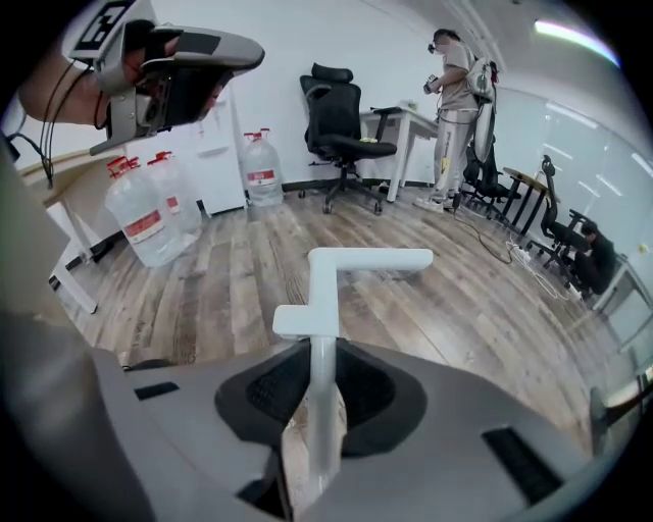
Q: distance from camera to the office chair seen at 343,122, in inches? Roughly is fine. Just the number.
A: 37
Q: What's the range from the camera to the spot at pixel 263,297, in inches? Roughly is fine. Just the number.
A: 18
Q: Does the spot at pixel 208,208 lie beyond 60 inches of the camera?
A: No
Q: closest to cam between the spot at pixel 272,225 and the spot at pixel 186,289?
A: spot at pixel 186,289
Q: Estimate how far from the lens the spot at pixel 292,137 is. Give it in inches. Roughly is fine. Just the number.
A: 41
